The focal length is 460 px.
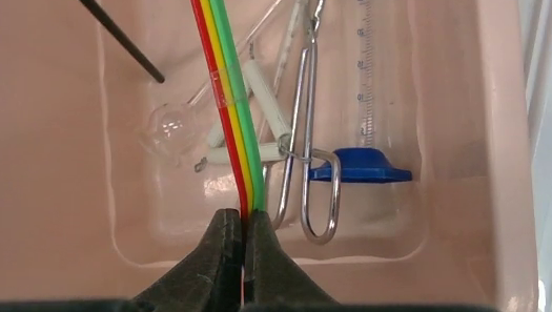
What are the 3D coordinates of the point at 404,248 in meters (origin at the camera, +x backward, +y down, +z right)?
(-0.245, 0.049, 0.068)

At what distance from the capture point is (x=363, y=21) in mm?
273

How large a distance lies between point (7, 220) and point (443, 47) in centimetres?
19.7

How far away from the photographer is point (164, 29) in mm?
306

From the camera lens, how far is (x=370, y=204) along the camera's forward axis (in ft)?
0.908

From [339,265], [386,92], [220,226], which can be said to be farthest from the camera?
[386,92]

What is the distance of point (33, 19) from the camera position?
8.58 inches

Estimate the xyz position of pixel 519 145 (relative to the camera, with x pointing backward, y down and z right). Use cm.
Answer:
(-13.2, -0.3, 7.0)

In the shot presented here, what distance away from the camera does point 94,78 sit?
264 millimetres

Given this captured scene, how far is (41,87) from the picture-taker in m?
0.221

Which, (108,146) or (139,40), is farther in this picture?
(139,40)

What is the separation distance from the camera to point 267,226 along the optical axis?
0.126m

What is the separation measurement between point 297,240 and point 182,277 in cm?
19.1

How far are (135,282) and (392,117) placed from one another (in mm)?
173

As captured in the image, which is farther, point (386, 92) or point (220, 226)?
point (386, 92)

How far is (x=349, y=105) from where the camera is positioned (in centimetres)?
27.3

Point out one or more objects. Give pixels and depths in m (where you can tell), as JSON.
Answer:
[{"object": "black ring stand", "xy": [114, 35]}, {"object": "measuring cylinder", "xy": [367, 46], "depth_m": 0.272}]

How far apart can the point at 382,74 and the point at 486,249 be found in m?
0.149
